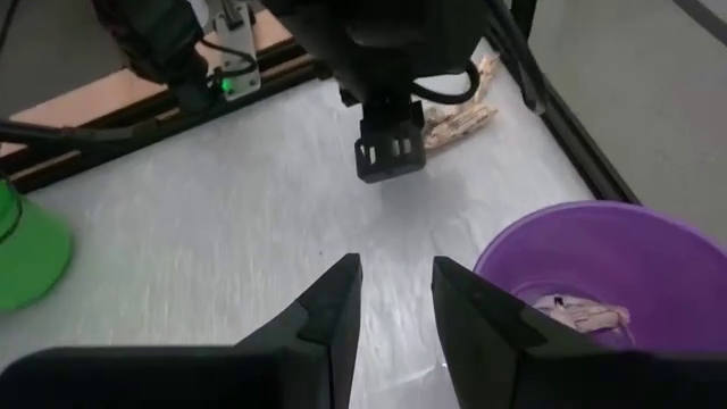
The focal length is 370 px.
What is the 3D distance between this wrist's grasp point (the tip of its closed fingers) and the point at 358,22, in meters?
0.152

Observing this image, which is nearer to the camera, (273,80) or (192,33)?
(192,33)

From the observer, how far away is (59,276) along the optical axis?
41.7 centimetres

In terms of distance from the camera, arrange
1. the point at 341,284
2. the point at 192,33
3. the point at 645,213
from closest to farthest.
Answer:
the point at 341,284
the point at 645,213
the point at 192,33

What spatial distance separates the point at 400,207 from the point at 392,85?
12.7cm

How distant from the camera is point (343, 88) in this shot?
302 millimetres

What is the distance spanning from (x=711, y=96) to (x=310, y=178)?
1526 millimetres

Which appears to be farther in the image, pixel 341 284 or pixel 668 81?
pixel 668 81

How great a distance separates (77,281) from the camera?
16.70 inches

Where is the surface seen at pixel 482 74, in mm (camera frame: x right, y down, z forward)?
(128, -147, 407)

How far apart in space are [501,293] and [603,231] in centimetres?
19.4

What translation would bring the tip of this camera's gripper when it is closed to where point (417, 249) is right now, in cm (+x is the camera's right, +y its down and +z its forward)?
(3.8, 2.2, 24.1)

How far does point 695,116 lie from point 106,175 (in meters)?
1.645

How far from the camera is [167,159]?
0.482m

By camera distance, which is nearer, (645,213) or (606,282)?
(645,213)

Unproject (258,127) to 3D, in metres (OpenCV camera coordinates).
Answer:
(-0.138, -0.101, 0.470)

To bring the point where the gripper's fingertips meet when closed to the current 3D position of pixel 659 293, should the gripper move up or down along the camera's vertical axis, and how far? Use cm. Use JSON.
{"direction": "down", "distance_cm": 3.8}

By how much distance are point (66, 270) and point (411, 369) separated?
41.9cm

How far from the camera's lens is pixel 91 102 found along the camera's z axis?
56.6cm

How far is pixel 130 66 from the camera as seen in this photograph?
405 mm

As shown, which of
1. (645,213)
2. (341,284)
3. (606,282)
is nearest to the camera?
(341,284)

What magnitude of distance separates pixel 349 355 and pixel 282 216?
33.4 centimetres

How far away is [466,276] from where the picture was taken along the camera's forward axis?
9.0cm

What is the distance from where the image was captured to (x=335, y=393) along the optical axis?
0.064m

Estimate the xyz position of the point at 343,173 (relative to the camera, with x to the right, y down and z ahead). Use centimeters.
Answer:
(-2.5, -3.7, 40.8)

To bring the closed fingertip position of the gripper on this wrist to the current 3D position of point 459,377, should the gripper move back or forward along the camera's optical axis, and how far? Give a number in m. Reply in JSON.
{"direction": "back", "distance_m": 0.025}

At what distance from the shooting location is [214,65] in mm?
493
